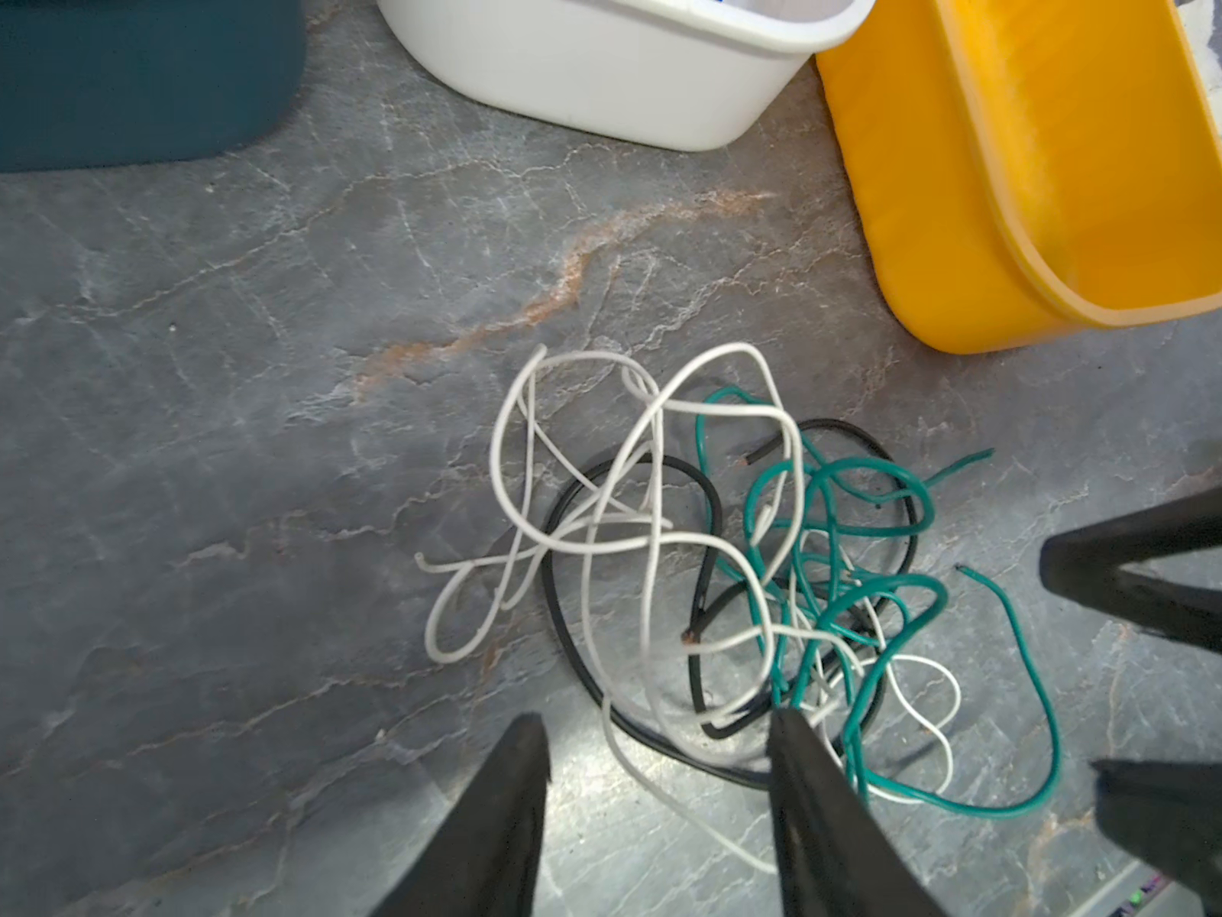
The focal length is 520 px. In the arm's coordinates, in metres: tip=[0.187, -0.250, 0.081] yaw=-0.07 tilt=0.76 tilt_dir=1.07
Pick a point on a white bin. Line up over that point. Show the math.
White bin: pixel (651, 71)
Spot straight below the gripper: (558, 678)
Error right in the picture ≈ 0.012 m
Error up in the picture ≈ 0.167 m
Picture right, in the arm's axes = (cos(yaw), sin(yaw)) = (cos(-0.07), sin(-0.07)) = (0.998, -0.070)
Picture up, in the arm's axes = (-sin(yaw), cos(yaw)) = (0.070, 0.998)
Move = error right × picture right + error up × picture up = 0.012 × (0.998, -0.070) + 0.167 × (0.070, 0.998) = (0.024, 0.166) m
New position = tip + move = (0.187, -0.250) + (0.024, 0.166) = (0.211, -0.084) m
Distance to move = √(0.024² + 0.166²) = 0.168 m
Lined up already (within 0.02 m)? 0.168 ≥ 0.02, so no
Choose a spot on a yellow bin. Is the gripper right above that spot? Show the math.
Yellow bin: pixel (1032, 154)
Spot straight below the gripper: (558, 678)
Error right in the picture ≈ 0.248 m
Error up in the picture ≈ 0.235 m
Picture right, in the arm's axes = (cos(yaw), sin(yaw)) = (cos(-0.07), sin(-0.07)) = (0.998, -0.070)
Picture up, in the arm's axes = (-sin(yaw), cos(yaw)) = (0.070, 0.998)
Move = error right × picture right + error up × picture up = 0.248 × (0.998, -0.070) + 0.235 × (0.070, 0.998) = (0.264, 0.217) m
New position = tip + move = (0.187, -0.250) + (0.264, 0.217) = (0.451, -0.033) m
Distance to move = √(0.264² + 0.217²) = 0.342 m
Lined up (within 0.02 m)? 0.342 ≥ 0.02, so no
